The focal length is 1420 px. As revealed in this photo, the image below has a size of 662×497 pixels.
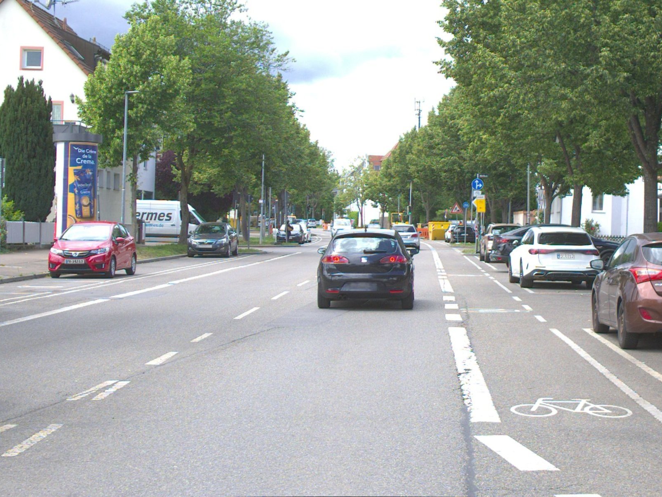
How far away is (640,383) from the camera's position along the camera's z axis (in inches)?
562

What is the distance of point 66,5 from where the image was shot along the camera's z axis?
6844cm

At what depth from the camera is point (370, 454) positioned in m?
9.52

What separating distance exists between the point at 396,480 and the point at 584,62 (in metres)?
24.2

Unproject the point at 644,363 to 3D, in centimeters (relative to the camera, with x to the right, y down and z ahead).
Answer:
(359, 130, 1621)

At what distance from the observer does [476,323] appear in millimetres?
22693

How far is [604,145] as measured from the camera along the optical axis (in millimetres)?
49101

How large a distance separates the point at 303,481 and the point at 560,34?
956 inches

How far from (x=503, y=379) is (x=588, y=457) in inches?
189

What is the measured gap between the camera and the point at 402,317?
23695 millimetres

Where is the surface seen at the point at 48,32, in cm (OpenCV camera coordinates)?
(-1258, -958, 6323)

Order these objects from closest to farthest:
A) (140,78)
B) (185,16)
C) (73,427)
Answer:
(73,427), (140,78), (185,16)

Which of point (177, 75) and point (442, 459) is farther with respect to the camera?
point (177, 75)

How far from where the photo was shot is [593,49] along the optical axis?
104 feet

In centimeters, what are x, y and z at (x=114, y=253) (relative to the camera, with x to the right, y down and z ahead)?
(-573, 12, 3759)

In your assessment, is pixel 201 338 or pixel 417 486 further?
pixel 201 338

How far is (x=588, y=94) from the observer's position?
31391 millimetres

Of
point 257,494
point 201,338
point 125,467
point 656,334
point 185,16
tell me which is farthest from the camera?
point 185,16

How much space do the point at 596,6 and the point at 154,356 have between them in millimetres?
18162

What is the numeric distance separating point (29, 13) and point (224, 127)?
33.0 feet

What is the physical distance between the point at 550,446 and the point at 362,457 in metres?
1.47

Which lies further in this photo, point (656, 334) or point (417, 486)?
point (656, 334)

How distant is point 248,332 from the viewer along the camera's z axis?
20.0 m
